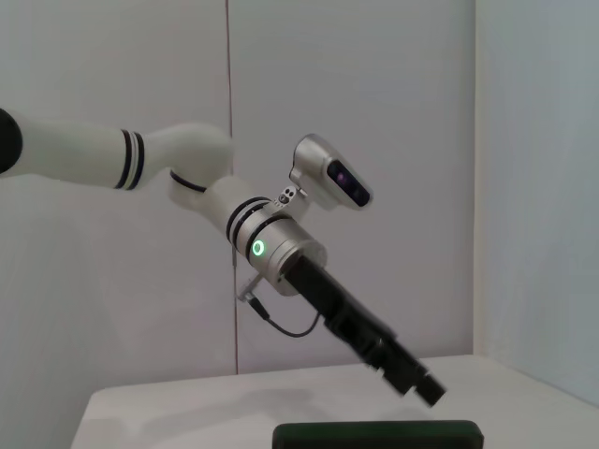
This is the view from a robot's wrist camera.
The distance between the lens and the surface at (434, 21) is 89 cm.
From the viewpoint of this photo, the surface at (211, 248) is 83 cm away.
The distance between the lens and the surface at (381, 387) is 84 cm.
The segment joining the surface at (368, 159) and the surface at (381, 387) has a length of 35 cm.
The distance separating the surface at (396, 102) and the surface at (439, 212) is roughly 21 cm.
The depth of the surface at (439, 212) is 98 cm.
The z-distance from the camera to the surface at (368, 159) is 91 cm.
